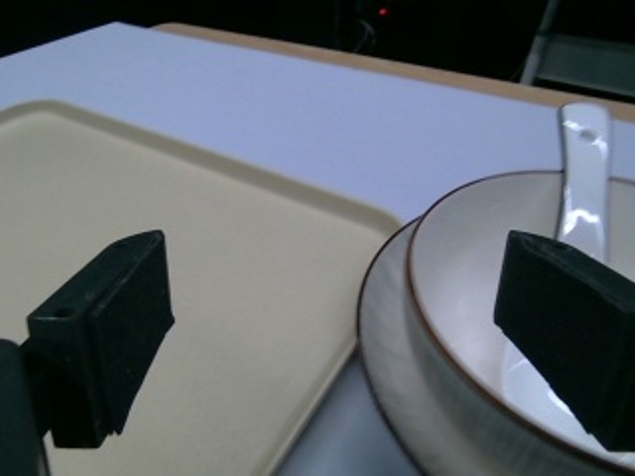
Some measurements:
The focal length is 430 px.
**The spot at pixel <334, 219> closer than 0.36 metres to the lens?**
yes

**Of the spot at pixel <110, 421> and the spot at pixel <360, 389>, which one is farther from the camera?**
Farther: the spot at pixel <360, 389>

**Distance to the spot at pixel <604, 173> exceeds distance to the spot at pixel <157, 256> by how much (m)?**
It's 0.076 metres deeper.

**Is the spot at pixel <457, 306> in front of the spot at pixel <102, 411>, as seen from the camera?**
no

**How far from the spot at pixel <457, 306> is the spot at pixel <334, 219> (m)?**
It comes to 0.119 metres.

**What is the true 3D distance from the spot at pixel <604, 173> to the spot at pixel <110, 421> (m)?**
Roughly 0.178 metres.

